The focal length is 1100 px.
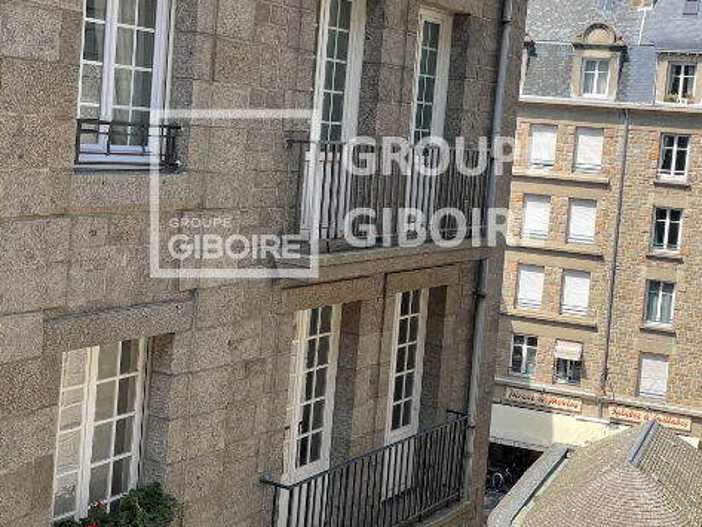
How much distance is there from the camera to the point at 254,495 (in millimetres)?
9451

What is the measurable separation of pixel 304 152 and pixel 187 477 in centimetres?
285

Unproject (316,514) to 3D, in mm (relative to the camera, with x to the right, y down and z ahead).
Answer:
(-312, 2291, 10224)

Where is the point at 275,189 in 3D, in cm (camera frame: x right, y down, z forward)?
(-64, -63, 920)

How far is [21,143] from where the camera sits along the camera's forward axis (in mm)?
6734

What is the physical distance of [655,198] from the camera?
3413cm

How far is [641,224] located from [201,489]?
1090 inches

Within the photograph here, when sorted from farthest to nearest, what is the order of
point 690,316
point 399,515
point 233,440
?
1. point 690,316
2. point 399,515
3. point 233,440

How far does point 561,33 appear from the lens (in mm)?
36269

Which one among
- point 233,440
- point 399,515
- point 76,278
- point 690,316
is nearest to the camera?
point 76,278

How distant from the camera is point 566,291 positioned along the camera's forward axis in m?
35.4

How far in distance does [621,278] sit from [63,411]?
28.7 m

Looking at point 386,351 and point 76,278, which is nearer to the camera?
point 76,278

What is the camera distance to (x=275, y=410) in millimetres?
9633

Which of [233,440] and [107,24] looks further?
[233,440]

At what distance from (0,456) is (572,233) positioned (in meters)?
29.9

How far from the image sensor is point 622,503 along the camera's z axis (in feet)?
53.9

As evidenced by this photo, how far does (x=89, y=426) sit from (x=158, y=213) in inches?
63.7

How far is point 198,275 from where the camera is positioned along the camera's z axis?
27.7ft

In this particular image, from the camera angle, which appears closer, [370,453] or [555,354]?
[370,453]

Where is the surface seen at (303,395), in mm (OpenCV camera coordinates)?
(-454, 1256, 10596)

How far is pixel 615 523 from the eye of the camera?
1617cm

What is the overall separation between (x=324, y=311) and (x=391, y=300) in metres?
1.11
